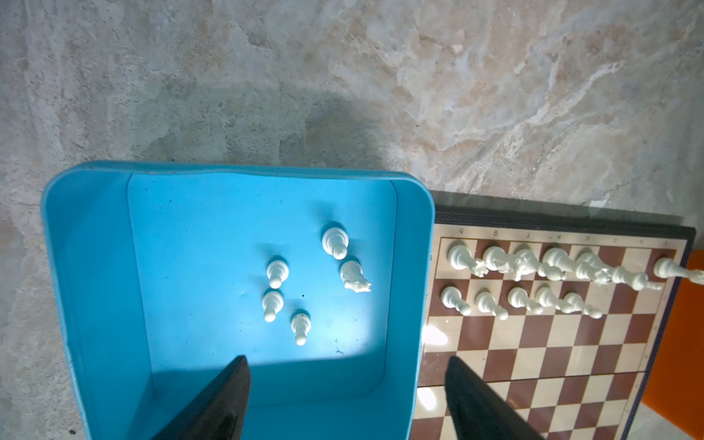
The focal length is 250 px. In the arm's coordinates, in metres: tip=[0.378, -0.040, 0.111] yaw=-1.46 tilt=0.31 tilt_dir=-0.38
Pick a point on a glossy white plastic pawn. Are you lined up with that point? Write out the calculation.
Glossy white plastic pawn: at (301, 319)
Going straight down, the gripper lands at: (325, 270)
Offset right in the image ≈ -0.019 m
Offset up in the image ≈ -0.034 m
Image right, in the arm's axes = (cos(yaw), sin(yaw)) = (cos(-1.46), sin(-1.46)) = (0.111, -0.994)
Image up, in the arm's axes = (-sin(yaw), cos(yaw)) = (0.994, 0.111)
Move = offset right × image right + offset up × image up = -0.019 × (0.111, -0.994) + (-0.034) × (0.994, 0.111) = (-0.036, 0.015) m
Target = tip + move = (0.378, -0.040) + (-0.036, 0.015) = (0.342, -0.025) m
Length of the move = √((-0.036)² + 0.015²) = 0.039 m
Lined up (within 0.02 m)? 0.039 ≥ 0.02, so no
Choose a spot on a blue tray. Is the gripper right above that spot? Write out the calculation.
Blue tray: at (165, 237)
Going straight down, the gripper lands at: (325, 270)
Offset right in the image ≈ -0.107 m
Offset up in the image ≈ 0.030 m
Image right, in the arm's axes = (cos(yaw), sin(yaw)) = (cos(-1.46), sin(-1.46)) = (0.111, -0.994)
Image up, in the arm's axes = (-sin(yaw), cos(yaw)) = (0.994, 0.111)
Move = offset right × image right + offset up × image up = -0.107 × (0.111, -0.994) + 0.030 × (0.994, 0.111) = (0.018, 0.110) m
Target = tip + move = (0.378, -0.040) + (0.018, 0.110) = (0.396, 0.070) m
Length of the move = √(0.018² + 0.110²) = 0.111 m
Lined up (within 0.02 m)? 0.111 ≥ 0.02, so no
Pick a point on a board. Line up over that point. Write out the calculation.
Board: at (565, 367)
Going straight down, the gripper lands at: (325, 270)
Offset right in the image ≈ 0.230 m
Offset up in the image ≈ -0.103 m
Image right, in the arm's axes = (cos(yaw), sin(yaw)) = (cos(-1.46), sin(-1.46)) = (0.111, -0.994)
Image up, in the arm's axes = (-sin(yaw), cos(yaw)) = (0.994, 0.111)
Move = offset right × image right + offset up × image up = 0.230 × (0.111, -0.994) + (-0.103) × (0.994, 0.111) = (-0.077, -0.240) m
Target = tip + move = (0.378, -0.040) + (-0.077, -0.240) = (0.301, -0.280) m
Length of the move = √((-0.077)² + (-0.240)²) = 0.252 m
Already lined up (within 0.02 m)? 0.252 ≥ 0.02, so no
